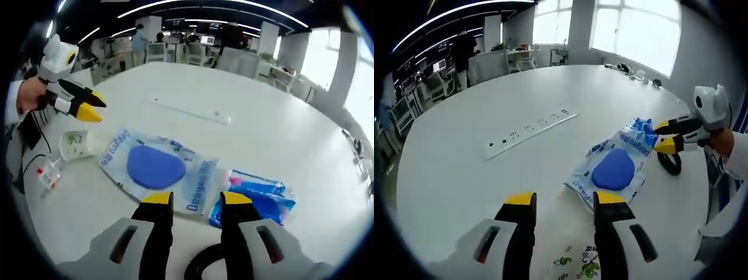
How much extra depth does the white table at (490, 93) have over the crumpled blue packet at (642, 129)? Around 6.3 inches, I think.
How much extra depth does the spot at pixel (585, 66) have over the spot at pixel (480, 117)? Around 27.0 inches, I think.
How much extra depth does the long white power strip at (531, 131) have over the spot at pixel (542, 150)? Around 1.5 inches, I think.
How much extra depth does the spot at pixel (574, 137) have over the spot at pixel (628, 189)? Around 3.9 inches, I think.
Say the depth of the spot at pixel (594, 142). About 11.4 inches.
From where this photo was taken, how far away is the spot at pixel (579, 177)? Its depth is about 8.0 inches.
